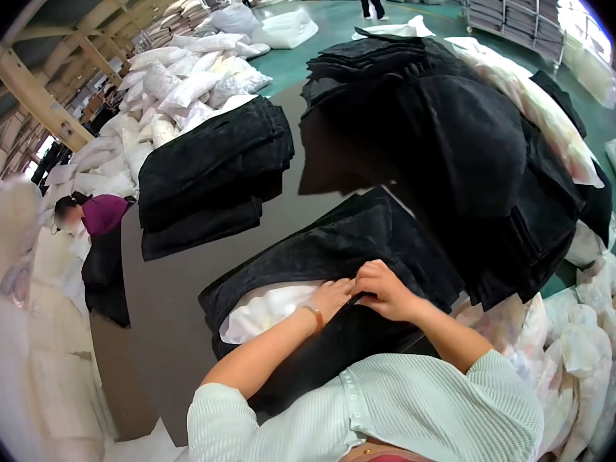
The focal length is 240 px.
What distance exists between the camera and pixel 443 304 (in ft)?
1.452

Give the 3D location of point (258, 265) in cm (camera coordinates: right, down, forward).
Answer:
(-10.4, 7.3, 49.3)

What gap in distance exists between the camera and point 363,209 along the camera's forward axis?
53.6cm

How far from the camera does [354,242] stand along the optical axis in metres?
0.473

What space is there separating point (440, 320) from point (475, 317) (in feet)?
2.761

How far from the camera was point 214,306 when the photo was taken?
49.5 cm

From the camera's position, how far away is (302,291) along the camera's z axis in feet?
1.487

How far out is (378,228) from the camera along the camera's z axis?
0.486m

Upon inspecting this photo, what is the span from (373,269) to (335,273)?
0.344 feet

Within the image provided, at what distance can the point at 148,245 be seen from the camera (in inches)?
31.56

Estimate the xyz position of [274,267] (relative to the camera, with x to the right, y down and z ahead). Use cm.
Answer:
(-6.6, 7.3, 47.0)

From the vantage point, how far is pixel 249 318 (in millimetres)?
434

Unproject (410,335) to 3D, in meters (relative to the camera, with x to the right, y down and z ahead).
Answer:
(0.227, 0.228, 0.452)

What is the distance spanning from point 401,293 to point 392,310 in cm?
3.2

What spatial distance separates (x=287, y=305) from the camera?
441mm
